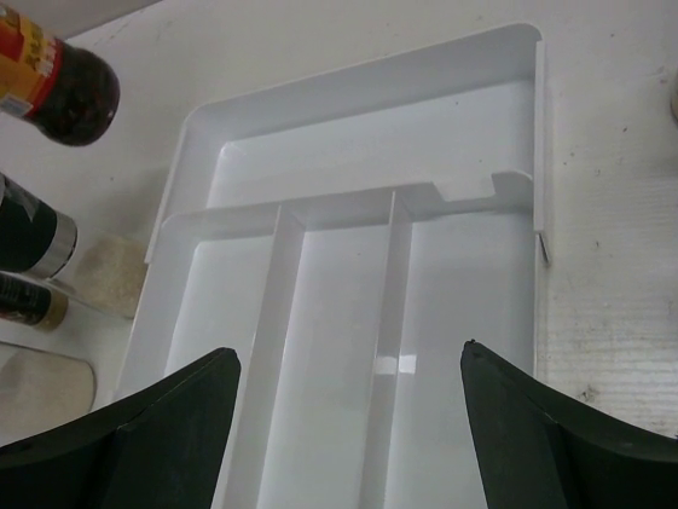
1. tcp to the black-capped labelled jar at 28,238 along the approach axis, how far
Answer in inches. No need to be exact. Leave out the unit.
5
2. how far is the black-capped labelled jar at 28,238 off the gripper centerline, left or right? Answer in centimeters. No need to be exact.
20 to the left
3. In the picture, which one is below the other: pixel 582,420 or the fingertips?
pixel 582,420
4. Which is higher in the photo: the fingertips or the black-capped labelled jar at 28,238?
the black-capped labelled jar at 28,238
